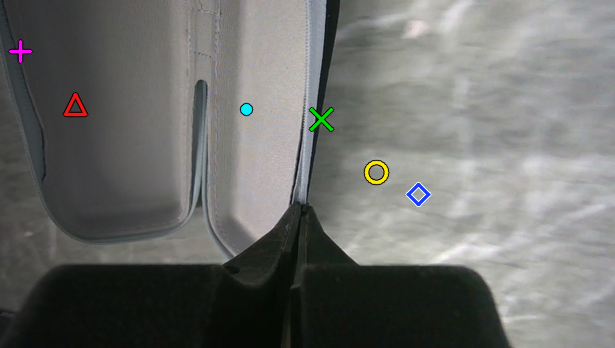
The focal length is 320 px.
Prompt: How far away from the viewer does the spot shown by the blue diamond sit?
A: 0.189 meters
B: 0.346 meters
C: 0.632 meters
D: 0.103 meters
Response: A

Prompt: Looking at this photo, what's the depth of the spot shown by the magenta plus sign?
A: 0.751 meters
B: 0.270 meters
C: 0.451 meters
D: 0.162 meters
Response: D

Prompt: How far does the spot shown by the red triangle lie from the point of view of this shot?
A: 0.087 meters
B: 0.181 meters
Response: B

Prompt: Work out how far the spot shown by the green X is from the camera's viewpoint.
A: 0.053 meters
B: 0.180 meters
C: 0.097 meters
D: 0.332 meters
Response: B

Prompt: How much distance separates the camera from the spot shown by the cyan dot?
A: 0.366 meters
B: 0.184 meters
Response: B

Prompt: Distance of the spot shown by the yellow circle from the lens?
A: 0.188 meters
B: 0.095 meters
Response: A

